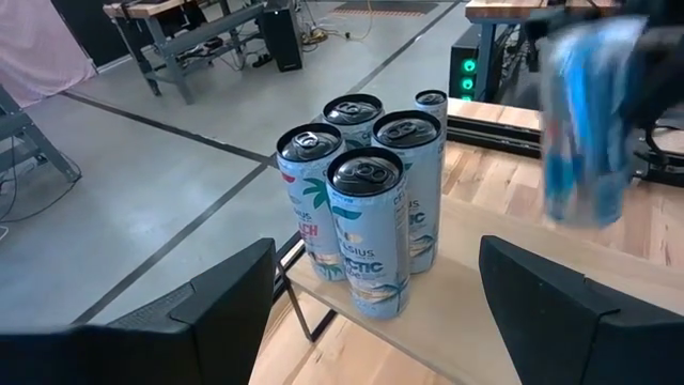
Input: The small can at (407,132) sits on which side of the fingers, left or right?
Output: right
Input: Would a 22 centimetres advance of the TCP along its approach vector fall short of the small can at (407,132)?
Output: No
